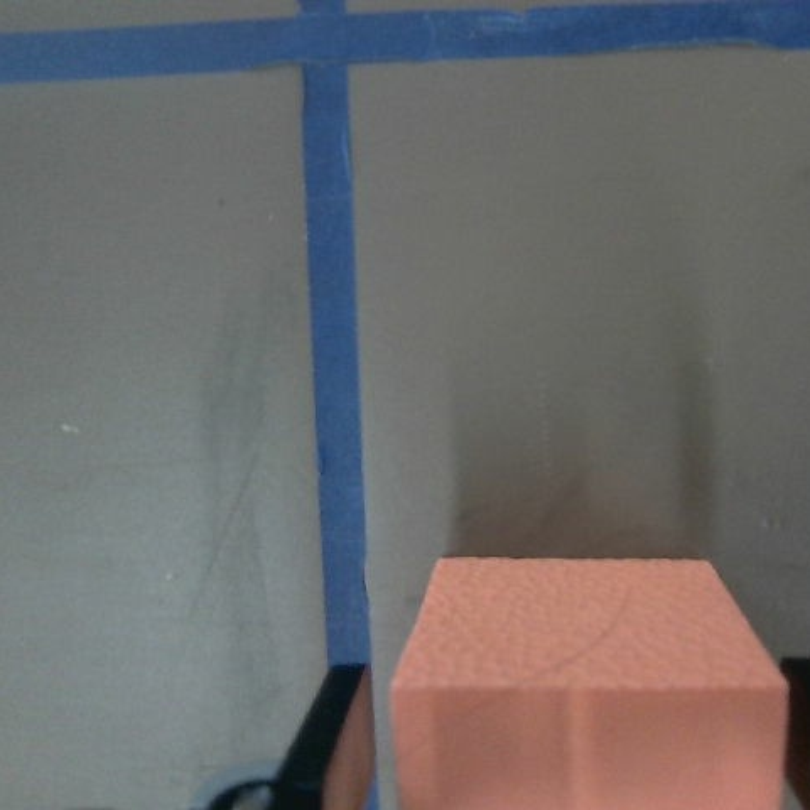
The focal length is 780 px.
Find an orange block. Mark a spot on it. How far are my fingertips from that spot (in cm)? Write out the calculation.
Where the fingertips would meet: pixel (570, 687), depth ≈ 16.0 cm
Orange block: pixel (564, 684), depth ≈ 11.5 cm
Ahead = object depth − fingertip depth = 11.5 − 16.0 = -4.5 cm
Right of the fingertips ≈ -0.4 cm
Down from the fingertips ≈ -1.7 cm
Straight-line distance = √(ahead² + right² + down²) = √((-4.5)² + (-0.4)² + (-1.7)²) = 4.8 cm
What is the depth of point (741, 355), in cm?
16.6
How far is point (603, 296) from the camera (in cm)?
16.6
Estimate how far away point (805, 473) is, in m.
0.169
